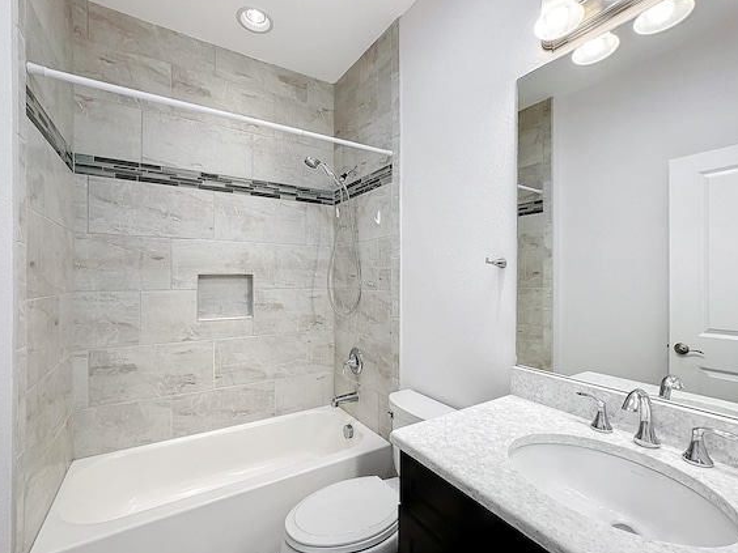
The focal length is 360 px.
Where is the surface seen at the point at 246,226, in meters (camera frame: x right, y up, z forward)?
(-0.73, 0.30, 2.17)

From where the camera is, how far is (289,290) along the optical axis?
7.56ft

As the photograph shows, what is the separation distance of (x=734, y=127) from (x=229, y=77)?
2297 mm

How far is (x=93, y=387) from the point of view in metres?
1.80

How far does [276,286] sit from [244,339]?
0.37 metres

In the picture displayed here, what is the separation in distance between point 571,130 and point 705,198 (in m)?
0.44

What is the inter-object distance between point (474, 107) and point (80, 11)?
197 centimetres

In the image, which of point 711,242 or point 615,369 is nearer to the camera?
point 711,242

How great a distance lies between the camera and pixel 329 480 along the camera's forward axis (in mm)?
1656

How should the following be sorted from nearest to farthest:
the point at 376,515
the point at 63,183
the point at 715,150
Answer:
the point at 715,150, the point at 376,515, the point at 63,183

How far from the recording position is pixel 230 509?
56.0 inches

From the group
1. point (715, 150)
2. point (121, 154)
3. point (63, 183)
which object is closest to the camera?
point (715, 150)

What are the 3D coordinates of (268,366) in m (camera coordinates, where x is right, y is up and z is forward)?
(-0.62, -0.56, 2.23)

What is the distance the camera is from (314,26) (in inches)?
75.5

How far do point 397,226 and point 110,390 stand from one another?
1.67 m

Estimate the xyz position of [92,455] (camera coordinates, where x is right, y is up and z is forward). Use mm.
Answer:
(-1370, -890, 1804)

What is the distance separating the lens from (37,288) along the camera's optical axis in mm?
1219

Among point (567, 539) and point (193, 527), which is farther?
point (193, 527)

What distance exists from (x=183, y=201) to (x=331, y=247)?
907mm

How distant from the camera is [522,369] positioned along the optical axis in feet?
3.87

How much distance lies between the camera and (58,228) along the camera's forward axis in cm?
149

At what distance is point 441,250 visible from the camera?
1561mm

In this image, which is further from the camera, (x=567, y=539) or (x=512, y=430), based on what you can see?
(x=512, y=430)
